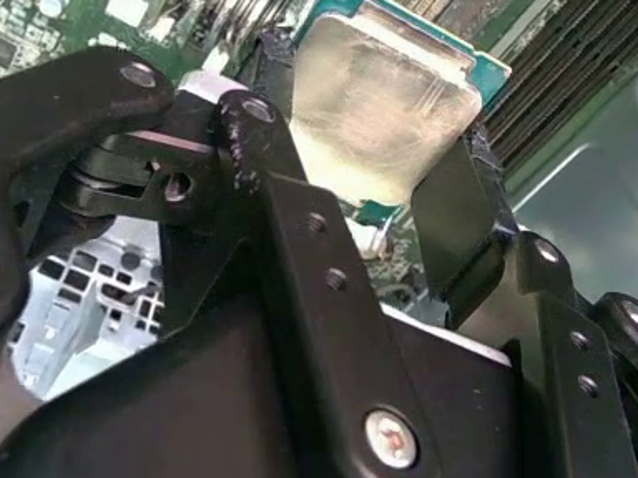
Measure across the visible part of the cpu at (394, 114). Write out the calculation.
True size ~ 4.1 cm
Opposite edges: (294, 59), (449, 145)
Size in the image = sqrt((449 - 294)**2 + (145 - 59)**2) = 177 px
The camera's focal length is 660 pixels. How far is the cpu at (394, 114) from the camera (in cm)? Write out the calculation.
Depth = focal length * true size / size in the image = 660 * 4.1 / 177 = 15.3 cm
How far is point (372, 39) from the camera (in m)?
0.135
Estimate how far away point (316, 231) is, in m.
0.087
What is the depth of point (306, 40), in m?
0.136
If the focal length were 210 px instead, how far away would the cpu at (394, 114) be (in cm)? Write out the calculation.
Depth = focal length * true size / size in the image = 210 * 4.1 / 177 = 4.9 cm
